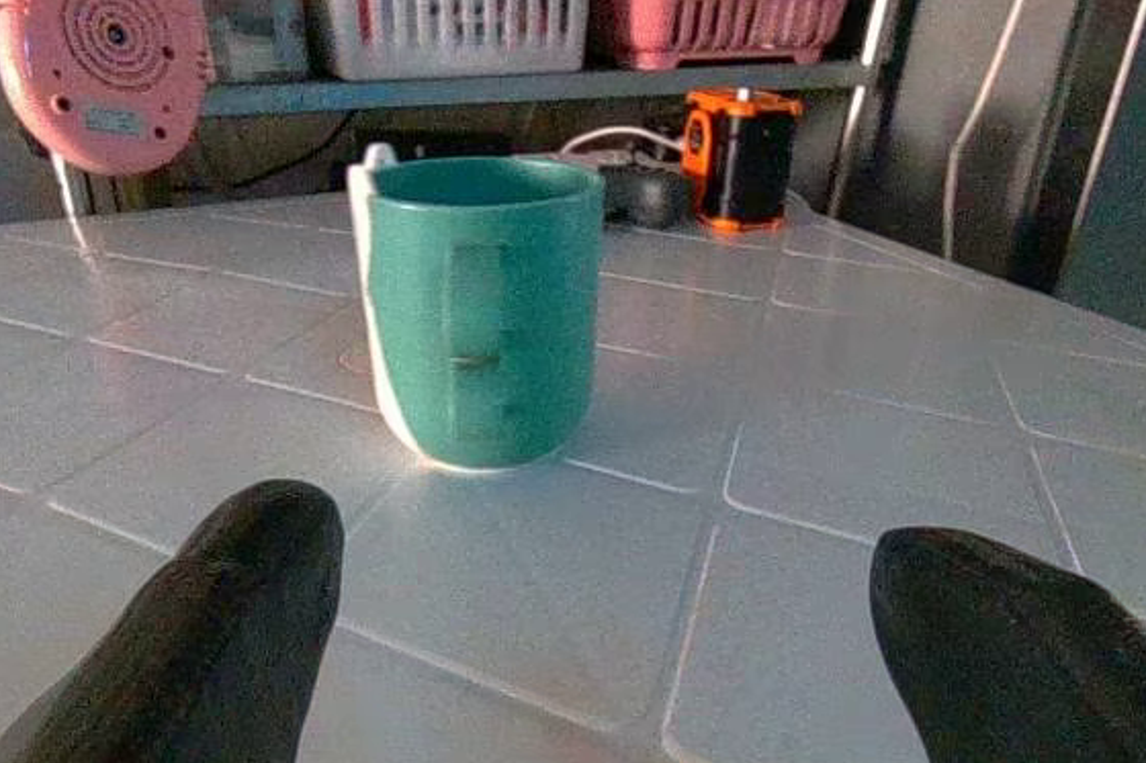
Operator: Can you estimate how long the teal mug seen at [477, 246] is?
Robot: approx. 4.4 inches
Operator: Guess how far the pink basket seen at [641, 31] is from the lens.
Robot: approx. 29.2 inches
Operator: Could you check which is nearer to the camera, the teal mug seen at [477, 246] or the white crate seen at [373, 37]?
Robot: the teal mug
